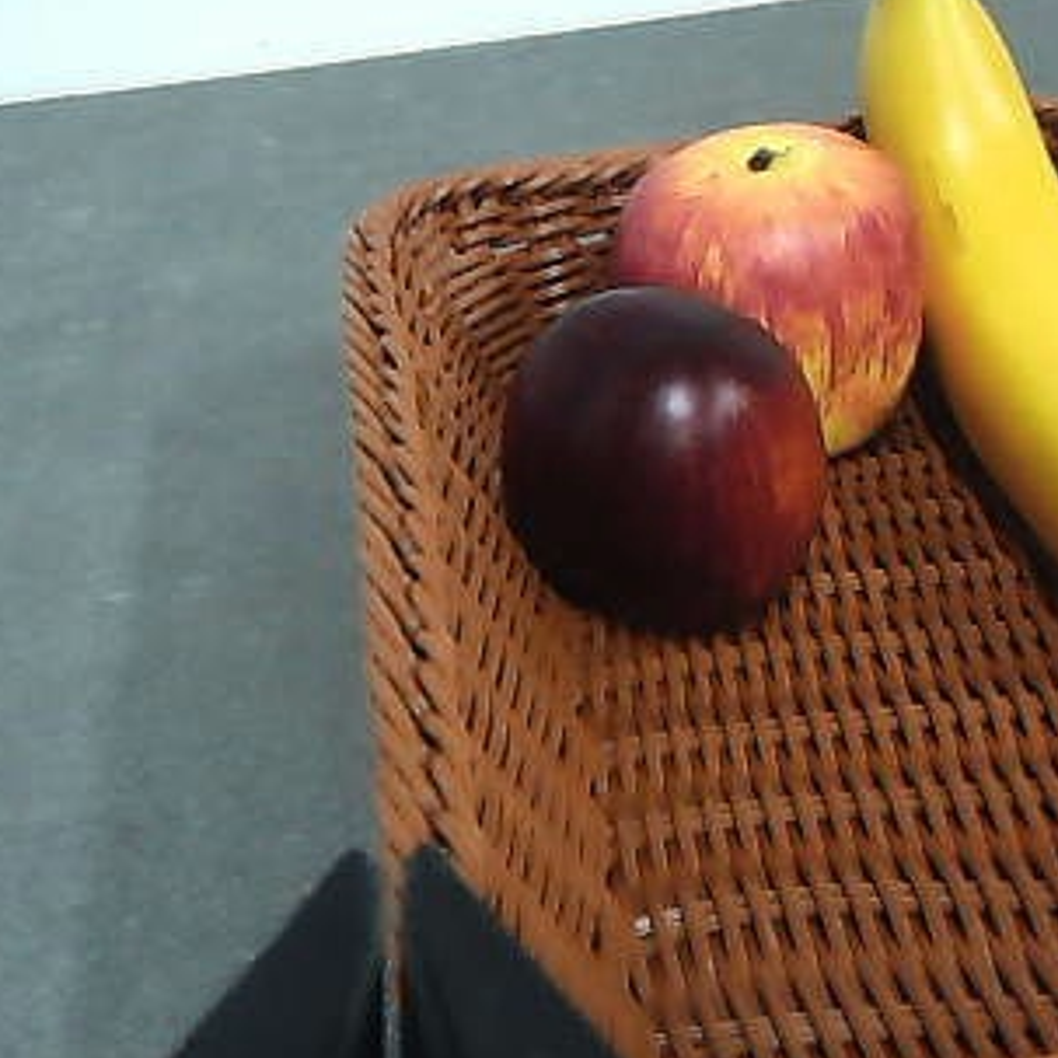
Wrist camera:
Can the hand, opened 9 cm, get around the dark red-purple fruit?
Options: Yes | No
Yes
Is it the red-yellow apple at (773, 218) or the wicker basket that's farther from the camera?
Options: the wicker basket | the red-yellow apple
the red-yellow apple
